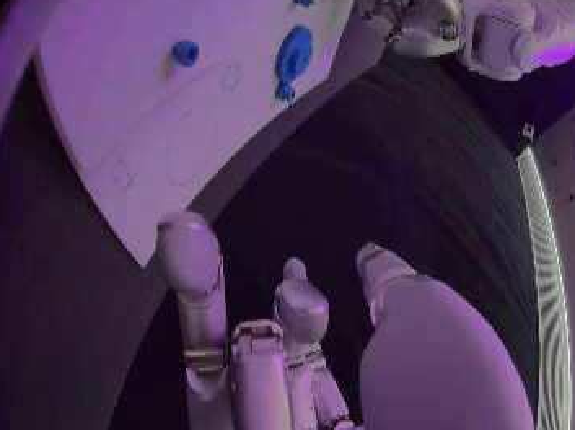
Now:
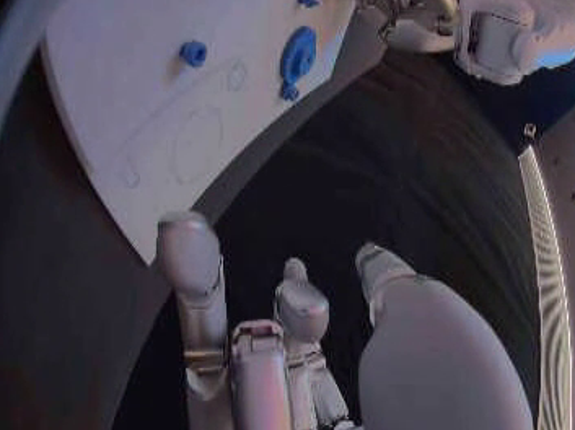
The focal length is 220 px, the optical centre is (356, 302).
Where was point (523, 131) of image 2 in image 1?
[522, 132]
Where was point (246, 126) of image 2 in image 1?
[242, 126]
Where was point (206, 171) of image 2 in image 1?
[201, 171]
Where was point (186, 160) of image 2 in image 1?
[181, 160]
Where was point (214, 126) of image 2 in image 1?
[209, 125]
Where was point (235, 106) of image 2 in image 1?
[231, 106]
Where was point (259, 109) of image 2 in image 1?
[256, 109]
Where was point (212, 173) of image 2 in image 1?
[208, 173]
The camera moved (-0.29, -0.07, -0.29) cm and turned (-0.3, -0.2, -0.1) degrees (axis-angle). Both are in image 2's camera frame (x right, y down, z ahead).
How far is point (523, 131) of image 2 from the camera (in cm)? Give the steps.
Match in image 1: (522, 132)
Lens distortion: too large to triangulate
Depth ≈ 201.8 cm
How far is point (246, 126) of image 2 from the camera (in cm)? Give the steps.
Match in image 1: (242, 126)
Lens distortion: too large to triangulate
Depth ≈ 21.0 cm
